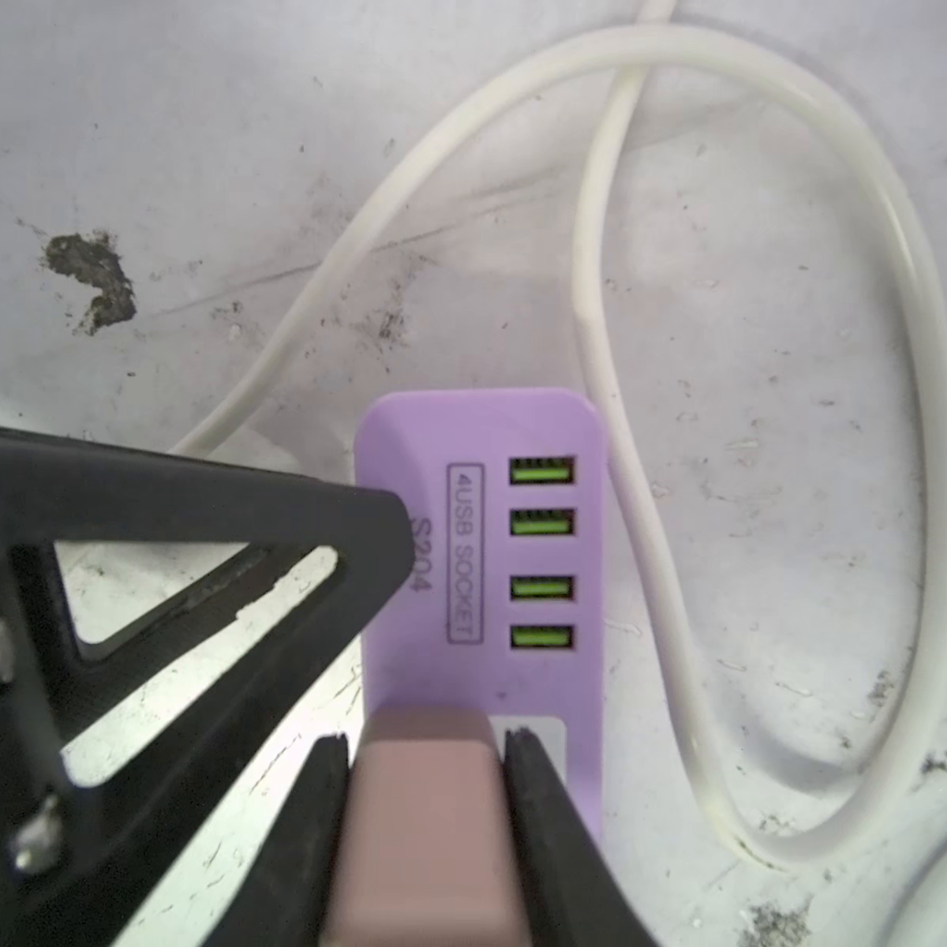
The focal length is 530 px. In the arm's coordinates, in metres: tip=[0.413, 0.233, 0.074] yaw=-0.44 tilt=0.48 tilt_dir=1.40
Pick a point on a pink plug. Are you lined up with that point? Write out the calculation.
Pink plug: pixel (423, 827)
Where the gripper would land: (414, 762)
Gap right in the image ≈ 0.005 m
Gap up in the image ≈ 0.005 m, ignoring height (the point only appears below the landing spot because of the viewpoint)
Image right, in the arm's axes = (cos(yaw), sin(yaw)) = (cos(-0.44), sin(-0.44)) = (0.905, -0.426)
Image up, in the arm's axes = (-sin(yaw), cos(yaw)) = (0.426, 0.905)
Move = gap right × image right + gap up × image up = 0.005 × (0.905, -0.426) + 0.005 × (0.426, 0.905) = (0.007, 0.002) m
Goal = tip + move = (0.413, 0.233) + (0.007, 0.002) = (0.420, 0.235) m
Distance to move = √(0.007² + 0.002²) = 0.007 m
Lined up (within 0.02 m)? 0.007 < 0.02, so yes
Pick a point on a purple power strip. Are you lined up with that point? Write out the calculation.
Purple power strip: pixel (411, 648)
Where the gripper would land: (414, 762)
Gap right in the image ≈ -0.001 m
Gap up in the image ≈ 0.016 m
Image right, in the arm's axes = (cos(yaw), sin(yaw)) = (cos(-0.44), sin(-0.44)) = (0.905, -0.426)
Image up, in the arm's axes = (-sin(yaw), cos(yaw)) = (0.426, 0.905)
Move = gap right × image right + gap up × image up = -0.001 × (0.905, -0.426) + 0.016 × (0.426, 0.905) = (0.006, 0.015) m
Goal = tip + move = (0.413, 0.233) + (0.006, 0.015) = (0.419, 0.248) m
Distance to move = √(0.006² + 0.015²) = 0.016 m
Lined up (within 0.02 m)? 0.016 < 0.02, so yes
